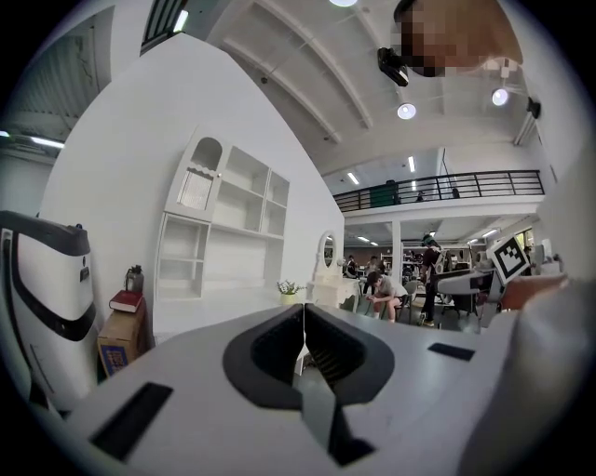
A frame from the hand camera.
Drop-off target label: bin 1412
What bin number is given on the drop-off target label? The label gives bin 1412.
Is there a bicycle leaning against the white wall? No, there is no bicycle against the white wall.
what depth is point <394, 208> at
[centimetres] 375.5
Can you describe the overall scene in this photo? This is a fisheye view of a bright indoor space with white walls, a high ceiling and a railed upper level. White shelving and a small potted plant stand near a wall, and several people are gathered in the background. Dark gripper jaws show in the foreground.
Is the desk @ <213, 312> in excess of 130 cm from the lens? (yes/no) no
